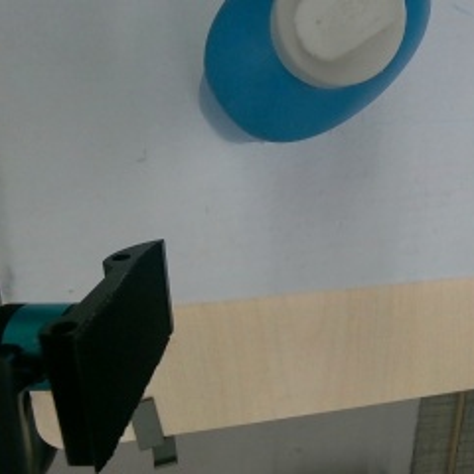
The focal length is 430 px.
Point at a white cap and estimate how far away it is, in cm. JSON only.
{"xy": [338, 36], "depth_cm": 9.3}
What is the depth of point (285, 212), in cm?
30.6
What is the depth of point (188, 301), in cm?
30.8
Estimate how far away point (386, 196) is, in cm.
31.8
